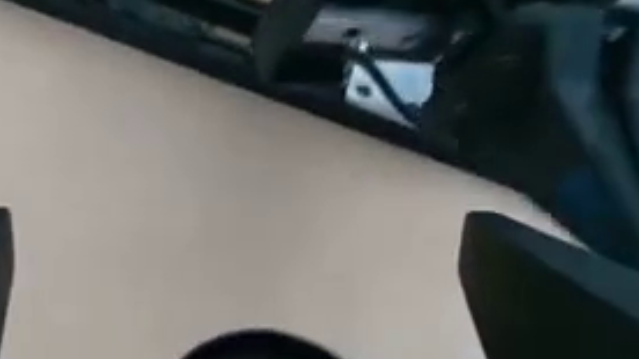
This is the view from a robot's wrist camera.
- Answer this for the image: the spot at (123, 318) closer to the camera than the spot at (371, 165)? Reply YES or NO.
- YES
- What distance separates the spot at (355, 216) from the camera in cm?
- 43 centimetres
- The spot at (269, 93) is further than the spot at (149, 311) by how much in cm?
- 12 centimetres
